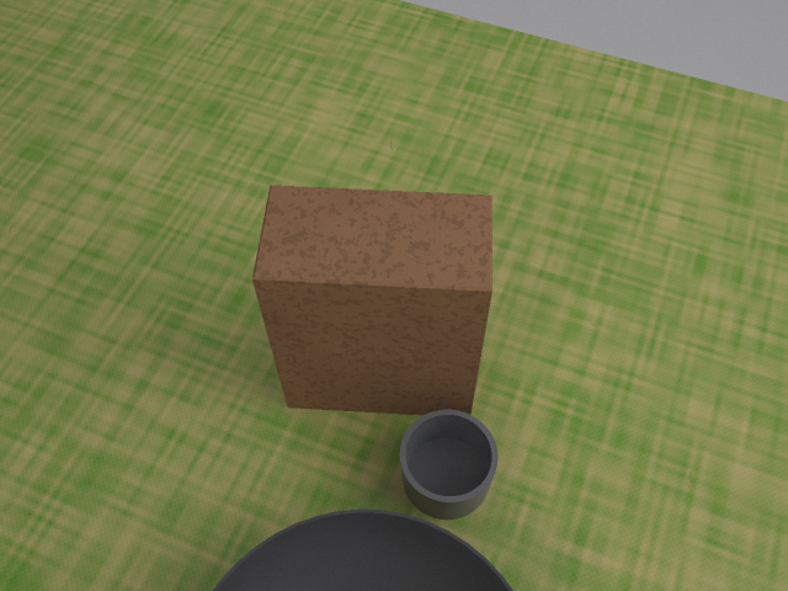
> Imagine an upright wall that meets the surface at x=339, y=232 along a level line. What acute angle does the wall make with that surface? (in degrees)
90
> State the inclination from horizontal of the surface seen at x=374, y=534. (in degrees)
63
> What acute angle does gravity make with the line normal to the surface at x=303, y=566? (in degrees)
48
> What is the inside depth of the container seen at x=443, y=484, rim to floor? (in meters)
0.020
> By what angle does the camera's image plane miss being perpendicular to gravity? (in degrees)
33
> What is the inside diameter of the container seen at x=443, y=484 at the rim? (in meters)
0.031
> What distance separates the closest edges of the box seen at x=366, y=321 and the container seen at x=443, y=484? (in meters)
0.007
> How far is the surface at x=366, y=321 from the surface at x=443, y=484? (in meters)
0.080
